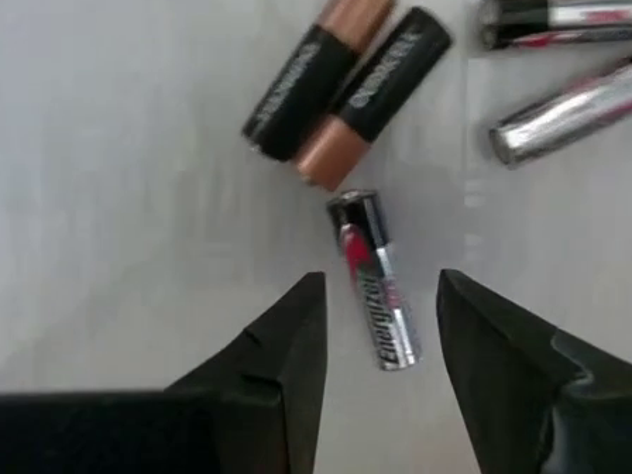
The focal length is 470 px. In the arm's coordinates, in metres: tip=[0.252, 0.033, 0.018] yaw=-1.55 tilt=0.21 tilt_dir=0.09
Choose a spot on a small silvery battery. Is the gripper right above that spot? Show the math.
Small silvery battery: pixel (377, 298)
Where the gripper would land: (381, 285)
Offset right in the picture ≈ -0.001 m
Offset up in the picture ≈ -0.004 m
Picture right, in the arm's axes = (cos(yaw), sin(yaw)) = (cos(-1.55), sin(-1.55)) = (0.021, -1.000)
Picture up, in the arm's axes = (-sin(yaw), cos(yaw)) = (1.000, 0.021)
Move = offset right × picture right + offset up × picture up = -0.001 × (0.021, -1.000) + (-0.004) × (1.000, 0.021) = (-0.004, 0.001) m
New position = tip + move = (0.252, 0.033) + (-0.004, 0.001) = (0.248, 0.034) m
Length of the move = √((-0.004)² + 0.001²) = 0.004 m
Lined up (within 0.02 m)? 0.004 < 0.02, so yes
